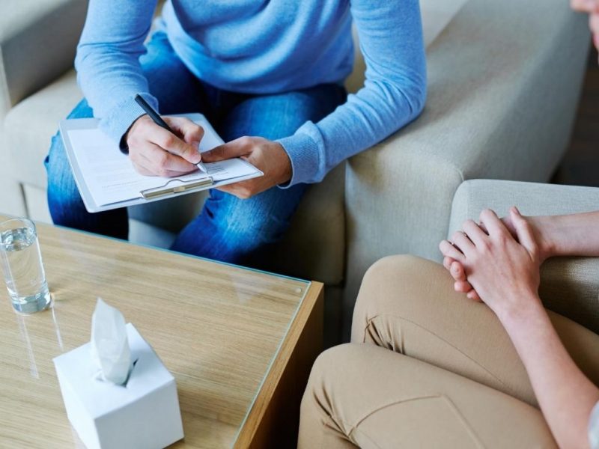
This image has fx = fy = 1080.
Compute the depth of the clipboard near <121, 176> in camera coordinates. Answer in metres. 1.39 metres
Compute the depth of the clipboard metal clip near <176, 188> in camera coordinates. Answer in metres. 1.35 metres
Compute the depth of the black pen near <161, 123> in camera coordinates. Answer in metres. 1.42 metres
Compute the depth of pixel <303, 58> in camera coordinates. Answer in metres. 1.60 metres
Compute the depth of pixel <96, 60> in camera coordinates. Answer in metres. 1.55 metres
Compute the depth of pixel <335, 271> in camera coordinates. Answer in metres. 1.66 metres
